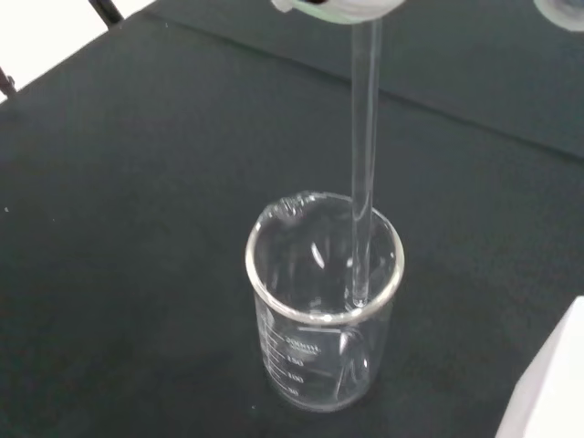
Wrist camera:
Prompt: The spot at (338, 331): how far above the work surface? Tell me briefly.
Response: The spot at (338, 331) is 8.3 cm above the work surface.

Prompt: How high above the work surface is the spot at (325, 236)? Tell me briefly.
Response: The spot at (325, 236) is 7.4 cm above the work surface.

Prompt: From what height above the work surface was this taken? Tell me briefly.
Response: The camera is 28.6 cm above the work surface.

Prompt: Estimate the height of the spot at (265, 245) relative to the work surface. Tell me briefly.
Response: Relative to the work surface, the height of the spot at (265, 245) is 8.6 cm.

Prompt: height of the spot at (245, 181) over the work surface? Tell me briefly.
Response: Measured up from the work surface, the spot at (245, 181) is at 0.0 cm.

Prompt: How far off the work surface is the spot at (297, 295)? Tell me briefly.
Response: The spot at (297, 295) is 4.0 cm above the work surface.

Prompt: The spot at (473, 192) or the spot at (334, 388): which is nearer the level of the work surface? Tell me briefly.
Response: The one that's lower is the spot at (473, 192).

